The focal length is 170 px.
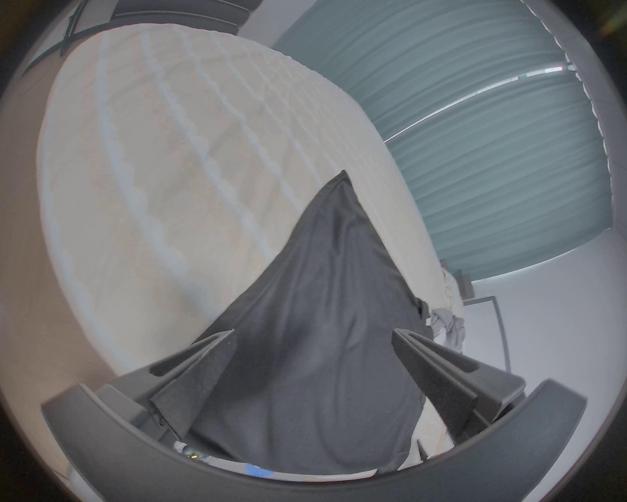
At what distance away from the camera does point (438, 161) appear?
1103mm

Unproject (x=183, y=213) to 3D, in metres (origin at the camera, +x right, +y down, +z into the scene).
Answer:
(-0.103, -0.030, 0.114)

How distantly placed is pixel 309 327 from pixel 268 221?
115 mm

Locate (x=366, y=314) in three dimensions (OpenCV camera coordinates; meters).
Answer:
(0.078, 0.093, 0.233)

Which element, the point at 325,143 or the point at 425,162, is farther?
the point at 425,162

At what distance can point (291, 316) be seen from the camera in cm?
15.3

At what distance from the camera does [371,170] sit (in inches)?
19.07

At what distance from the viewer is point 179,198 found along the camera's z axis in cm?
11.3

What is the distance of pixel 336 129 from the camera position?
1.285 feet

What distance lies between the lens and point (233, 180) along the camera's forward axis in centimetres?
15.3

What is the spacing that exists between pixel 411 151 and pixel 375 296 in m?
1.482

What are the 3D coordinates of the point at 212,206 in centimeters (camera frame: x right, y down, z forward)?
(-8.8, -3.9, 13.3)

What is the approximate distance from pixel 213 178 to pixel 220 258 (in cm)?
7.6

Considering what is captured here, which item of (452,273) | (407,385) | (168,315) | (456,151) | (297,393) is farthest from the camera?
(452,273)

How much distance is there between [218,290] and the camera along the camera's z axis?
0.121 m

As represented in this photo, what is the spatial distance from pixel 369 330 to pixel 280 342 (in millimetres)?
153

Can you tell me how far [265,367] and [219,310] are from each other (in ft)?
0.192

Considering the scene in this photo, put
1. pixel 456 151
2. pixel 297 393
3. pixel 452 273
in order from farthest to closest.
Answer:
pixel 452 273
pixel 456 151
pixel 297 393

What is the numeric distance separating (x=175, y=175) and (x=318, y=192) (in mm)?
183

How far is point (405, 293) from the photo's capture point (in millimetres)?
373

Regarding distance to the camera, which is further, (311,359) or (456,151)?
(456,151)

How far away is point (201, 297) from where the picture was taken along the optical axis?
4.36 inches

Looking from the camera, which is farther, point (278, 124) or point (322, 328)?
point (278, 124)
